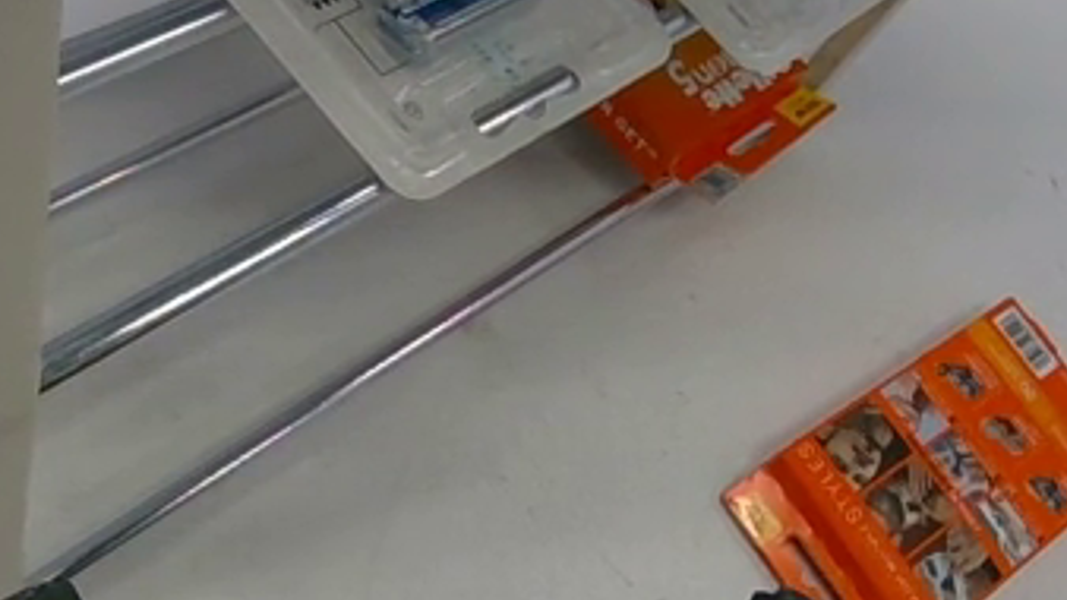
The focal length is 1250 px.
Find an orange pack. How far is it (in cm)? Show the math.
Location: (942, 481)
Edges: (868, 395), (1003, 578)
Span in the image = sqrt((1003 - 868)**2 + (578 - 395)**2) = 227 px
Real span ~ 9.5 cm
Distance from the camera = focal length * real span / span in the image = 1250 * 9.5 / 227 = 52.3 cm
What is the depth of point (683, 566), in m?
0.500
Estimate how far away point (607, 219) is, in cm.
52.6
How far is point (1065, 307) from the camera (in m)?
0.635
